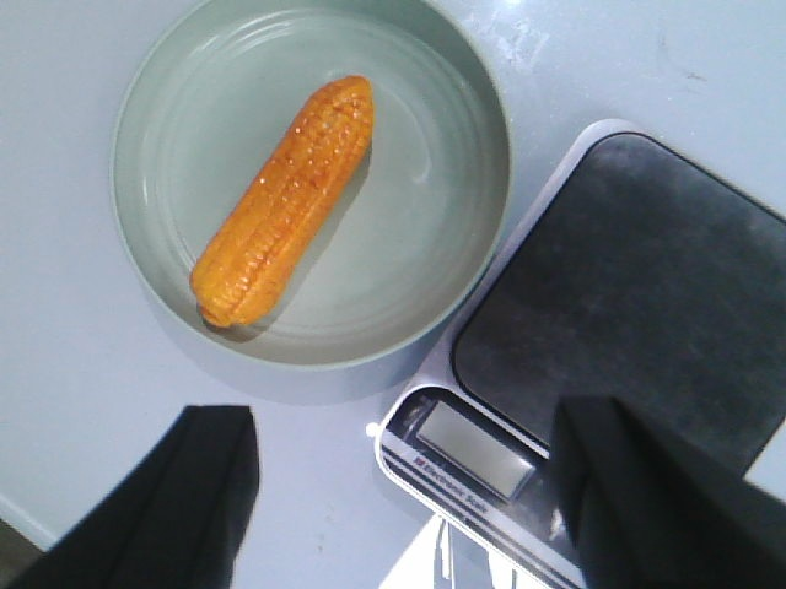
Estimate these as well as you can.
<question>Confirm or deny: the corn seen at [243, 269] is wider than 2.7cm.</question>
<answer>Yes.</answer>
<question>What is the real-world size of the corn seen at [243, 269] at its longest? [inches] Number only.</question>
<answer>5.3</answer>
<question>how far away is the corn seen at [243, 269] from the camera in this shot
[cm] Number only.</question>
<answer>27.7</answer>
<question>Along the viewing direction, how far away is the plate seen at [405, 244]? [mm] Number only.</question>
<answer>309</answer>
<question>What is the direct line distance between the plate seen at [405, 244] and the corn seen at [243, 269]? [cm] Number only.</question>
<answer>8.3</answer>
